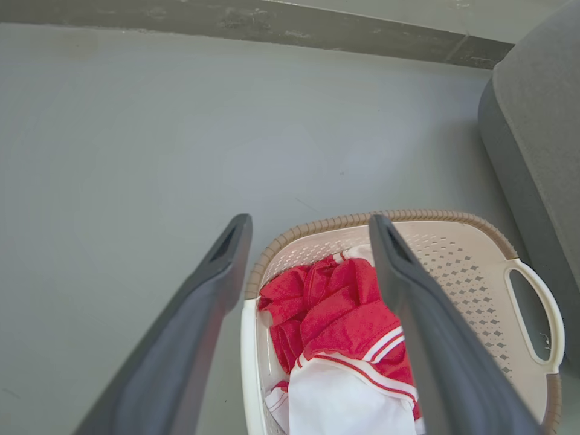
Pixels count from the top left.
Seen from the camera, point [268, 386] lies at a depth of 31.6 cm.
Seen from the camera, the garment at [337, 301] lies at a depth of 32.0 cm.
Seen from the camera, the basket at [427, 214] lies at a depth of 29.9 cm.
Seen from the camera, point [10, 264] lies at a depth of 31.9 cm.
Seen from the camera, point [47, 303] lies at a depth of 31.8 cm.
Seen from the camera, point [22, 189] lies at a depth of 34.4 cm.
